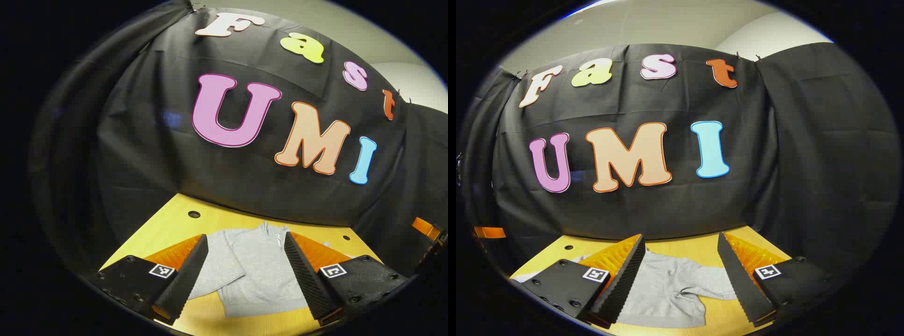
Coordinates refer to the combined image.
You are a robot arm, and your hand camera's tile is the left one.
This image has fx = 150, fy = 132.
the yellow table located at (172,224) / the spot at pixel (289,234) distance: 17.9 inches.
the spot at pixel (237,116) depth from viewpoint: 20.6 inches.
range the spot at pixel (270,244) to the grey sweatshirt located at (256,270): 5.4 inches.
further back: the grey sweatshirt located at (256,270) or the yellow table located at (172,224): The yellow table.
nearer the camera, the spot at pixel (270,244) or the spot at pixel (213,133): The spot at pixel (270,244).
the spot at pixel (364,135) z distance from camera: 18.4 inches.
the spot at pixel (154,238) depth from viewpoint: 15.0 inches.
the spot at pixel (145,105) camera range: 20.1 inches.
